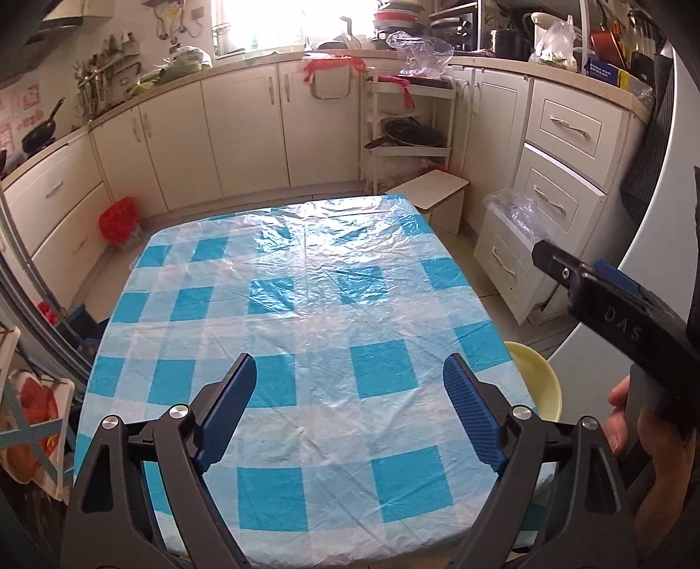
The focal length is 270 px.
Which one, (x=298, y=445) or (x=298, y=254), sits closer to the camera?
(x=298, y=445)

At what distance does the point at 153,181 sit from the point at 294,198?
81.2 cm

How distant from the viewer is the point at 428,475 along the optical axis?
6.43 inches

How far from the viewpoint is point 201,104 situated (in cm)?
90.5

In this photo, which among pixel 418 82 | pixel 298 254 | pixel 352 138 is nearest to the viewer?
pixel 298 254

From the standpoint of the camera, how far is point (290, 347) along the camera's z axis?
0.259 meters

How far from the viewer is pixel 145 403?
0.199 m

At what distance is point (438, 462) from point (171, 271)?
1.346 feet

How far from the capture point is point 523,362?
43.6 centimetres

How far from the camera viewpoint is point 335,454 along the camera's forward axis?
18.2 centimetres

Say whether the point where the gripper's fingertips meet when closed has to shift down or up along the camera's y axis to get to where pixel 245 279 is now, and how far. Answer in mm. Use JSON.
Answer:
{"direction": "up", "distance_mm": 42}

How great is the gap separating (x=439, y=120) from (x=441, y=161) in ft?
0.704

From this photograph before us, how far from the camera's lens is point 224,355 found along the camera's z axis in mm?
250

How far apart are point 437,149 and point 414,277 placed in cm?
95.6

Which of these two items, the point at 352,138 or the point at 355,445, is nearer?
the point at 355,445

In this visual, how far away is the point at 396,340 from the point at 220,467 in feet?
0.669

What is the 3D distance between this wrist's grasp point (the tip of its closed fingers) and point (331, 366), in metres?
0.121

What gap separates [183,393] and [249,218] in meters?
0.311

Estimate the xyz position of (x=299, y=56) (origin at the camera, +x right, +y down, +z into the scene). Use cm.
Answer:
(-21.0, -98.8, 84.6)

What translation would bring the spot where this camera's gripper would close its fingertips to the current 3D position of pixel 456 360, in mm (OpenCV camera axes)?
(47, -2, -24)

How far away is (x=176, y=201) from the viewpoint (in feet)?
3.996

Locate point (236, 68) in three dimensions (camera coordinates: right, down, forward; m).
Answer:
(-0.491, -0.953, 0.830)

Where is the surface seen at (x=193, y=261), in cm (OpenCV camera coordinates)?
(-23.3, -3.4, 35.8)

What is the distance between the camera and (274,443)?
18.8 centimetres

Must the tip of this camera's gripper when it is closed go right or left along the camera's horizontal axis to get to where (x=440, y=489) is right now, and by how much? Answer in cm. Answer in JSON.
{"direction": "right", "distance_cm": 7.1}

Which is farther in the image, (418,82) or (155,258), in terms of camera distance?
(418,82)

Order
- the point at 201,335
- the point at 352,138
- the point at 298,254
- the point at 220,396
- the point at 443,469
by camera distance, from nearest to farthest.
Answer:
the point at 220,396 → the point at 443,469 → the point at 201,335 → the point at 298,254 → the point at 352,138
